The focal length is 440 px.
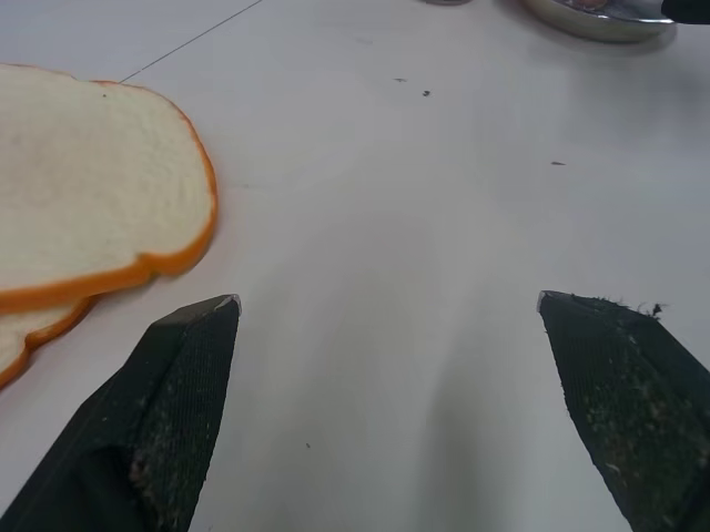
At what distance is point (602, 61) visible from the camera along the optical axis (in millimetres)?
296

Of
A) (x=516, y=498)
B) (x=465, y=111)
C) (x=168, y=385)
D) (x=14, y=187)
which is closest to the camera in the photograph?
(x=168, y=385)

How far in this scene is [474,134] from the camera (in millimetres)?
228

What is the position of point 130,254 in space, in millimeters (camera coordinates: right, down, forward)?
(-79, -5, 153)

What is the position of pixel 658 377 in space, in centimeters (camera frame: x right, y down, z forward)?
(4.6, 1.6, 6.5)

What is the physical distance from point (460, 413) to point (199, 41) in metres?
0.26

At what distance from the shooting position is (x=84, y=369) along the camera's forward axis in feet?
0.46

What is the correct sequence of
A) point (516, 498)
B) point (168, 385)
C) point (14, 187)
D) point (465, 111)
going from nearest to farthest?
point (168, 385), point (516, 498), point (14, 187), point (465, 111)

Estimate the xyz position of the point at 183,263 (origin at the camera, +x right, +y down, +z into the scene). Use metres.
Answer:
(-0.063, -0.002, 0.161)

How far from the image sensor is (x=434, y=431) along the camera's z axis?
13.9cm

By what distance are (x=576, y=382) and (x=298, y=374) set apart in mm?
87

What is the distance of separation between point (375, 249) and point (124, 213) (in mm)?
97

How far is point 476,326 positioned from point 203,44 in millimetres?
231

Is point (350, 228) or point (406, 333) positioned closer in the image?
point (406, 333)

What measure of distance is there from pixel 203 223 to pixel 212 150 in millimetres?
57

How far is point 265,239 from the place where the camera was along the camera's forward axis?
17.8 centimetres

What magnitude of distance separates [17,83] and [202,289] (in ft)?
0.44

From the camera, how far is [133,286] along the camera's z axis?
161 millimetres

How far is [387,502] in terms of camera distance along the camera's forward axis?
0.411 feet

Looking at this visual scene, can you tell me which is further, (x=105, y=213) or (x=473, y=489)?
(x=105, y=213)

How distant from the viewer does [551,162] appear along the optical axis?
219 millimetres

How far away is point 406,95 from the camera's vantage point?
245 mm

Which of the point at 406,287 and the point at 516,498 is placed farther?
the point at 406,287
